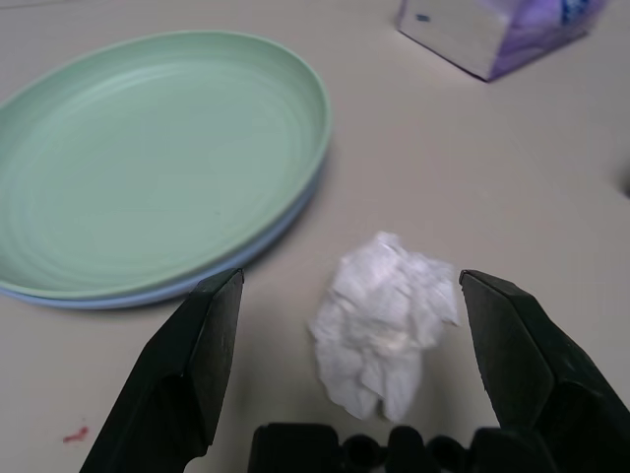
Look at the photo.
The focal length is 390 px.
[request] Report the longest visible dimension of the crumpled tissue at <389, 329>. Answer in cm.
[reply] about 6.8 cm
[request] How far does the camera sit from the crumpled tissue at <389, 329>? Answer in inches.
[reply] about 5.7 in
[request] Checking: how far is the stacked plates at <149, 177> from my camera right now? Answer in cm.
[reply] about 20.7 cm
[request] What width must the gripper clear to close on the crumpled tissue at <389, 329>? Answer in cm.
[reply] about 4.4 cm
